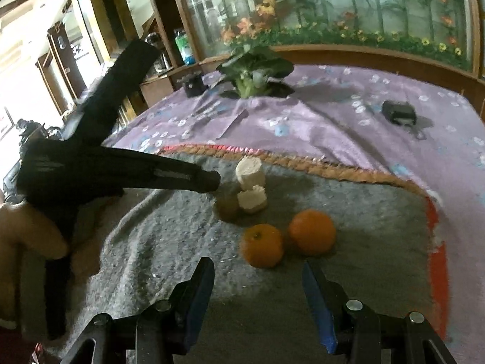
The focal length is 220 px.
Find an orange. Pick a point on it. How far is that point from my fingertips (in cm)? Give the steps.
Where the fingertips would meet: pixel (256, 268), depth ≈ 12.9 cm
Orange: pixel (310, 228), depth ≈ 14.6 cm
Forward = object depth - fingertip depth = 14.6 - 12.9 = 1.7 cm
Right of the fingertips ≈ 3.7 cm
Down from the fingertips ≈ -2.2 cm
Distance = √(forward² + right² + down²) = √(1.7² + 3.7² + (-2.2)²) = 4.6 cm
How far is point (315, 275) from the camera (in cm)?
9.6
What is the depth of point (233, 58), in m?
0.353
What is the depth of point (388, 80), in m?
0.396
